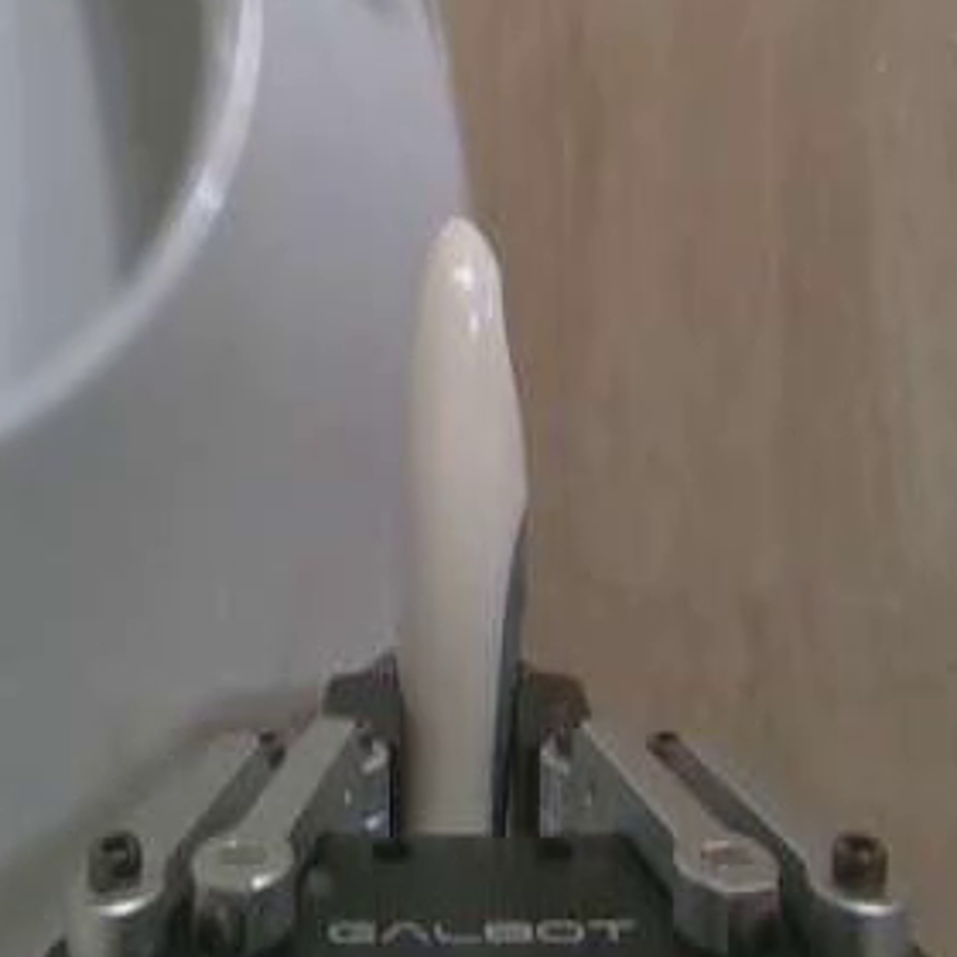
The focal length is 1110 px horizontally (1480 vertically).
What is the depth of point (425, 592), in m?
0.18
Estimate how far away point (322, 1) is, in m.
0.29
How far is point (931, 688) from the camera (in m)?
0.50
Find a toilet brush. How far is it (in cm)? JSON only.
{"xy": [456, 517], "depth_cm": 17.8}
